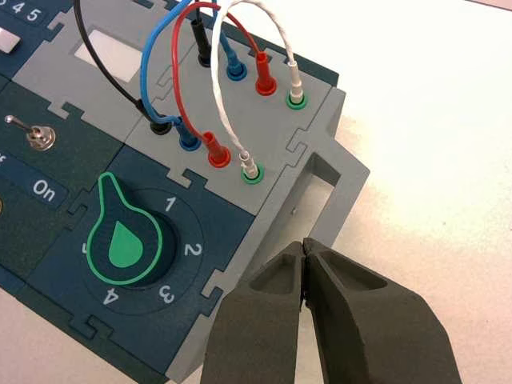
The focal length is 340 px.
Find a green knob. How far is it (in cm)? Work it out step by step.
Pixel: (124, 239)
Edge pixels: (90, 266), (146, 210)
Size in the image = √((146 - 90)² + (266 - 210)²) = 79 px
Physical size ≈ 4.1 cm
Distance = focal length · physical size / size in the image = 340 · 4.1 / 79 = 17.6 cm
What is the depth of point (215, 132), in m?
0.22
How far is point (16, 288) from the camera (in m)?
0.20
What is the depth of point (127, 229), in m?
0.18
